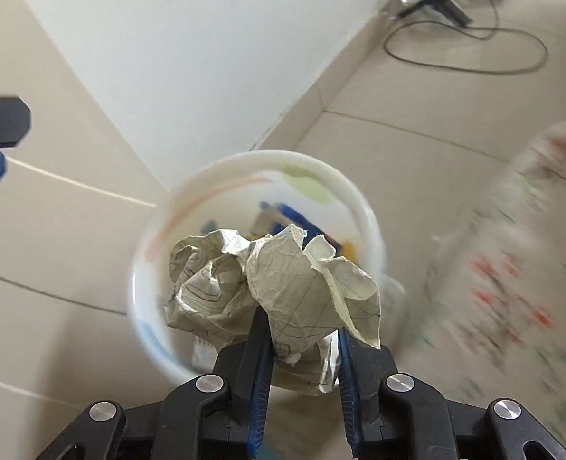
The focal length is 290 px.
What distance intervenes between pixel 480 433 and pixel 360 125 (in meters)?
0.732

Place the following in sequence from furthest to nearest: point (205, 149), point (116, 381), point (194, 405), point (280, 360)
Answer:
point (205, 149) → point (116, 381) → point (280, 360) → point (194, 405)

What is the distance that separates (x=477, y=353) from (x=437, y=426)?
0.118 m

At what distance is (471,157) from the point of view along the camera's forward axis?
564mm

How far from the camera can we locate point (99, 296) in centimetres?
28.5

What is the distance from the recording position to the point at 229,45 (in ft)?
1.442

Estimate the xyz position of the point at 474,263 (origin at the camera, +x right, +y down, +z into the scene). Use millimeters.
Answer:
(118, 22, 165)

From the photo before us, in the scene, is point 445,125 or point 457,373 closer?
point 457,373

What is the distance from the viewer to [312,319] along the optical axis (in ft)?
0.295

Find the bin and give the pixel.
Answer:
[257, 160]

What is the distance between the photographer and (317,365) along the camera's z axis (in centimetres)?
10.0

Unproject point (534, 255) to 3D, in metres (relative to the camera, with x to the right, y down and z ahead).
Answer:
(0.160, 0.018, 0.149)

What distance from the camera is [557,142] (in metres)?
0.168

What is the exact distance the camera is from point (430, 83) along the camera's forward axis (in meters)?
0.707

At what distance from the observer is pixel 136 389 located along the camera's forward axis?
0.355m

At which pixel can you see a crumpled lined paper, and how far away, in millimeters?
(286,281), 93 millimeters

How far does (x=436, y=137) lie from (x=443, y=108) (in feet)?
0.357

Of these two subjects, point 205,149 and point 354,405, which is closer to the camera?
point 354,405

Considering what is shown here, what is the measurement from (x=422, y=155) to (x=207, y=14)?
50.6 centimetres
